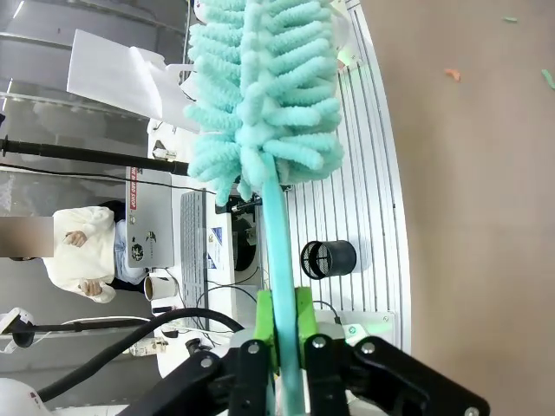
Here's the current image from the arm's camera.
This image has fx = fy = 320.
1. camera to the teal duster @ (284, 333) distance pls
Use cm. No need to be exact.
12
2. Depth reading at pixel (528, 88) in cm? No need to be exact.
30
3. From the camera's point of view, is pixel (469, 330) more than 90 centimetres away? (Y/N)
N
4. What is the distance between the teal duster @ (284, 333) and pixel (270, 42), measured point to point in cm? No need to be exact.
12
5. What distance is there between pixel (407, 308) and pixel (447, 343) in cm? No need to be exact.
10
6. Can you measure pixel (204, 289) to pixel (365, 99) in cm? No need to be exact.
63
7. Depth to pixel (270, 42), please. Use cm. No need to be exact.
12
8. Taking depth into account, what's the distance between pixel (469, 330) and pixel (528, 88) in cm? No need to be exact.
35
